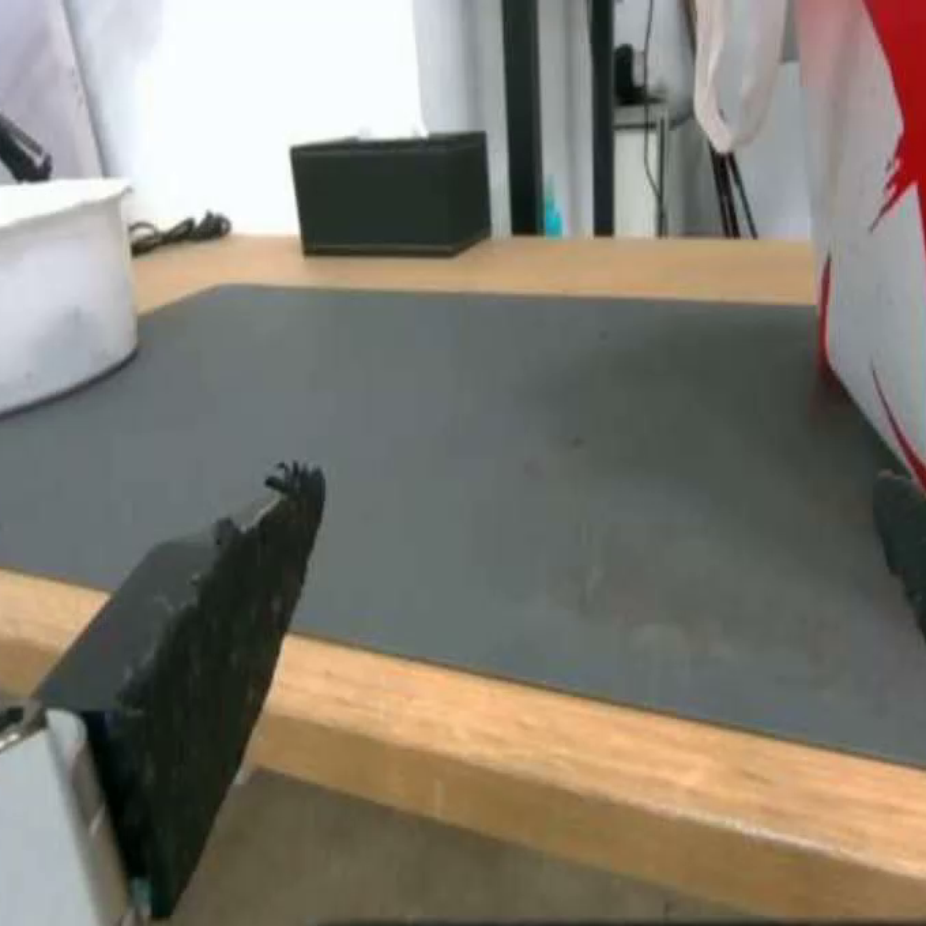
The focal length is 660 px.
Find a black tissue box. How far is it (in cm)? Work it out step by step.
Position in the image: (371, 195)
Opposite edges: (297, 204), (488, 192)
Size in pixels = √((488 - 297)² + (204 - 192)²) = 191 px
Physical size ≈ 22.8 cm
Depth = focal length · physical size / size in pixels = 660 · 22.8 / 191 = 78.8 cm
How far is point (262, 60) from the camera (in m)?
0.884
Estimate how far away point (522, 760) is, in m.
0.203
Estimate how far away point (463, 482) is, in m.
0.333
